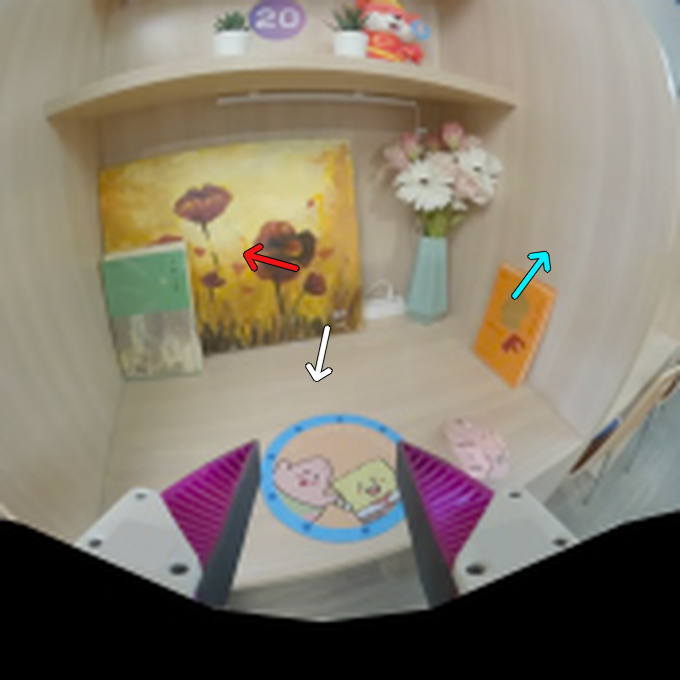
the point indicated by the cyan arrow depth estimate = 0.486 m
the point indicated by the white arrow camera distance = 0.604 m
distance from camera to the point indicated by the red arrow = 0.601 m
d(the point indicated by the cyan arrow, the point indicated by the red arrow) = 0.537 m
